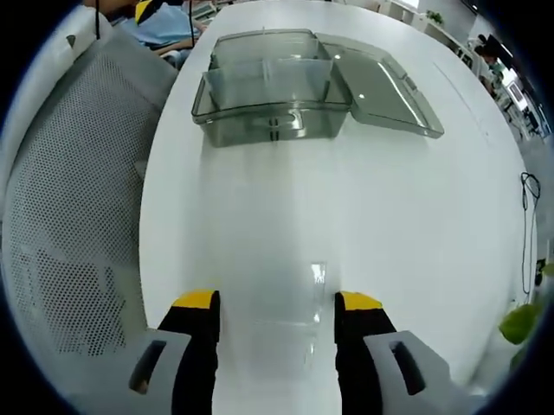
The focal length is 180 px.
- Could you estimate how far the spot at (314, 130) is from the camera?
- Approximately 0.137 meters.
- What's the camera depth reading for the spot at (312, 143)?
- Depth: 0.150 meters.
- Report the depth value at the spot at (125, 174).
- Maybe 0.145 meters.
- I want to know how far the spot at (260, 265) is from the camera.
- Roughly 0.128 meters from the viewpoint.
